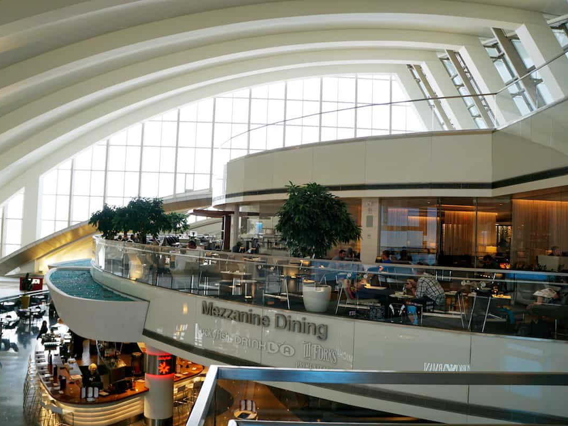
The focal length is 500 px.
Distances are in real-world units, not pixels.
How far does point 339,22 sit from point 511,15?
7.47m

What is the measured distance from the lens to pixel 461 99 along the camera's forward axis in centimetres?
1430

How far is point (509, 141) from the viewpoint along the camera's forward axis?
13.0 meters

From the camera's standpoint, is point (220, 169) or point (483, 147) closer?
point (483, 147)

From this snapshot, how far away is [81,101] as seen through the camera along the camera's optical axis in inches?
973

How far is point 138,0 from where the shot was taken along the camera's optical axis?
50.2 ft

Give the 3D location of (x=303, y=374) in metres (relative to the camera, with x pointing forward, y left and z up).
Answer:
(2.05, -0.08, -0.65)

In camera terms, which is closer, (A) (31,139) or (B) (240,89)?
(A) (31,139)

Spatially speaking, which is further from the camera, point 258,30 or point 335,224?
point 258,30

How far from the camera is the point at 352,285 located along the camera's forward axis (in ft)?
28.4

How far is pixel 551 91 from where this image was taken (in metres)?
11.4

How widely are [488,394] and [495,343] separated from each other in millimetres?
2808

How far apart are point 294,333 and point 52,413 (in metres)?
11.4

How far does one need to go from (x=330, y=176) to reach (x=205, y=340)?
7.22 meters

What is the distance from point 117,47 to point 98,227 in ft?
22.6

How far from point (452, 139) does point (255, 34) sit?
1302cm

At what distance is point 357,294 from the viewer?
855cm

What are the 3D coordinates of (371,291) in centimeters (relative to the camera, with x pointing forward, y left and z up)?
(840, -146, -130)

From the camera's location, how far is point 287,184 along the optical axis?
1688 cm

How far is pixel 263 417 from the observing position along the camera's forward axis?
2029mm

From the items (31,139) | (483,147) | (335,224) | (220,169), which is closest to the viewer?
(335,224)

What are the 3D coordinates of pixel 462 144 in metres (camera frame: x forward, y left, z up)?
(13.91, -4.91, 1.88)

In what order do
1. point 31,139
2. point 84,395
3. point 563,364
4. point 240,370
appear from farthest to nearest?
1. point 31,139
2. point 84,395
3. point 563,364
4. point 240,370
